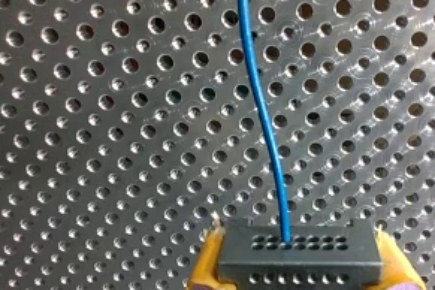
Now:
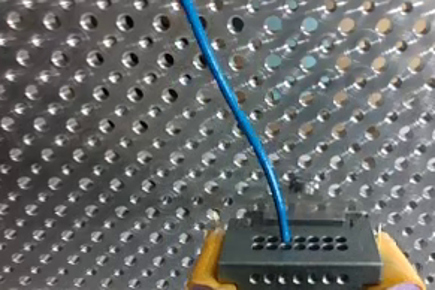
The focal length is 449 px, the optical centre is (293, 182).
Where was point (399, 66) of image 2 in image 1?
out of view
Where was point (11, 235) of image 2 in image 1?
out of view
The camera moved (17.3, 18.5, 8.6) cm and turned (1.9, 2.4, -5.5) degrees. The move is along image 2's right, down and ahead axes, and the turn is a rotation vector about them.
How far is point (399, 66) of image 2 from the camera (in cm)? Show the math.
Match in image 1: out of view, so can't triangulate
Depth: about 25.2 cm
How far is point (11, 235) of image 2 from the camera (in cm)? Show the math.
Match in image 1: out of view, so can't triangulate
Depth: about 31.1 cm
